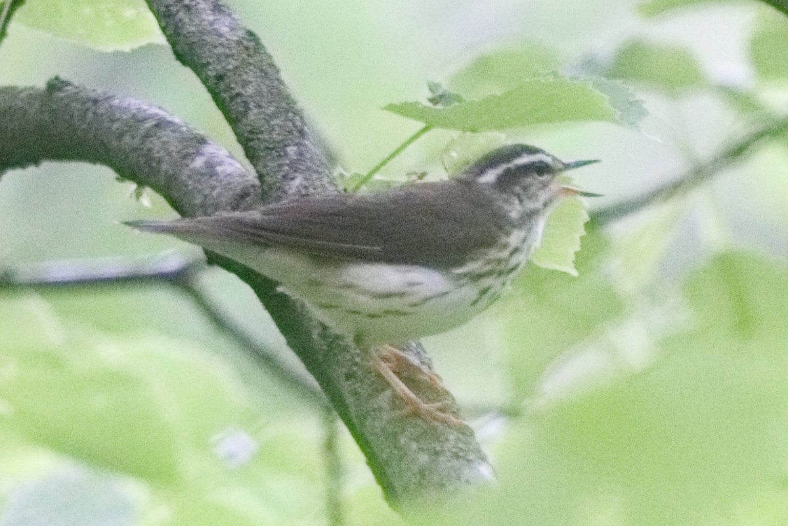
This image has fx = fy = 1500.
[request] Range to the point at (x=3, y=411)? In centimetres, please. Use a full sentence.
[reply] Looking through the camera, the point at (x=3, y=411) is about 31.4 centimetres away.
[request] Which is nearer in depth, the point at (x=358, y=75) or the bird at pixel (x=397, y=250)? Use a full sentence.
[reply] For the point at (x=358, y=75) versus the bird at pixel (x=397, y=250), closer to the camera is the bird at pixel (x=397, y=250).
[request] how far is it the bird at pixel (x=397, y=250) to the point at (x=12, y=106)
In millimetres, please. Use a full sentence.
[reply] Between the bird at pixel (x=397, y=250) and the point at (x=12, y=106), the distance is 151 millimetres.
